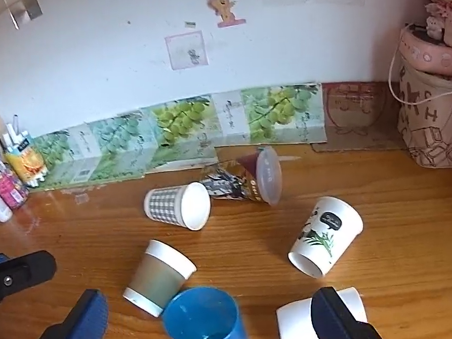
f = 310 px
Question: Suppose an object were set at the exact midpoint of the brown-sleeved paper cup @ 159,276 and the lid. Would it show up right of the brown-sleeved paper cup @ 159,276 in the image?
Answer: Yes.

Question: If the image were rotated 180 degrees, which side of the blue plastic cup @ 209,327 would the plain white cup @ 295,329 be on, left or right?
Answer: Left.

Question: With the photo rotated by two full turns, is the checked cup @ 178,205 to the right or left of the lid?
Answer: Left.

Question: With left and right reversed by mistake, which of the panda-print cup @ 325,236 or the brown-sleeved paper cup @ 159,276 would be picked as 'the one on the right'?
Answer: The brown-sleeved paper cup.

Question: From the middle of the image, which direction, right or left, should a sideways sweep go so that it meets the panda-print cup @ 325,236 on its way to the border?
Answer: Right.

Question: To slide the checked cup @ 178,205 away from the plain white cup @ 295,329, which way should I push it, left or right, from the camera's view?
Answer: Left.

